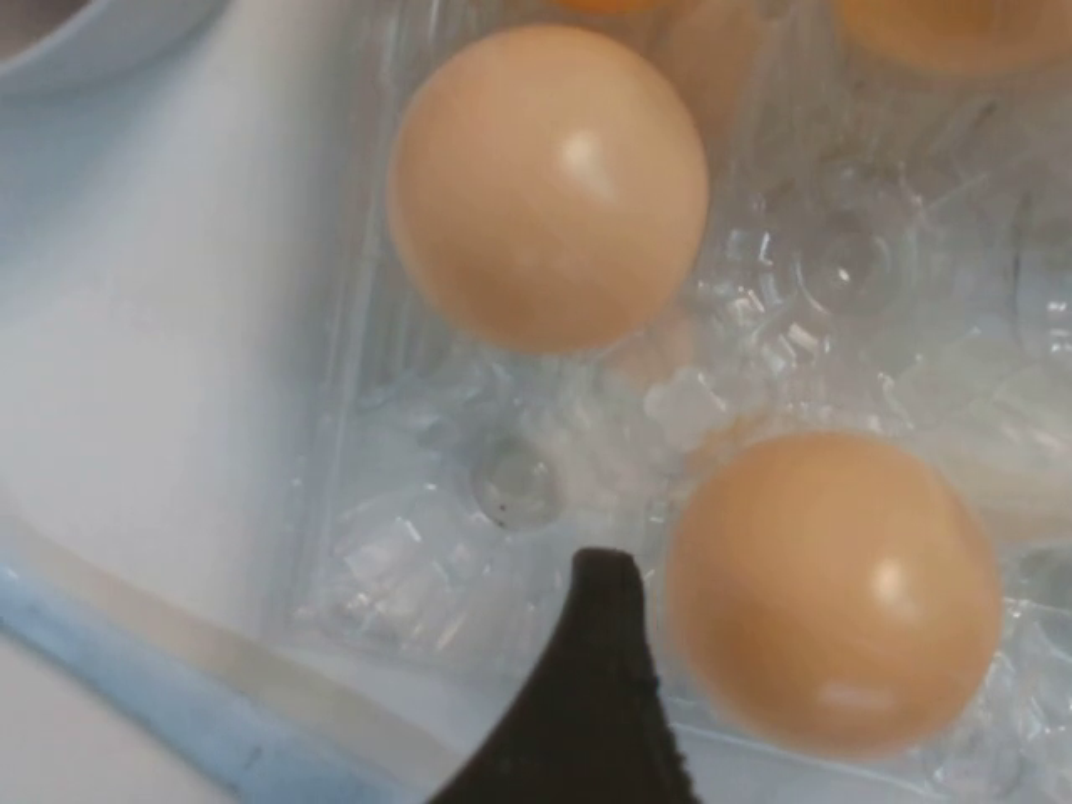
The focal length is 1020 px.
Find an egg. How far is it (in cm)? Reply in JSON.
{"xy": [833, 590], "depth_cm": 13.0}
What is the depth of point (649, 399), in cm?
18.2
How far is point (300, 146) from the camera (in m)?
0.192
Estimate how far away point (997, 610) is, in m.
0.139
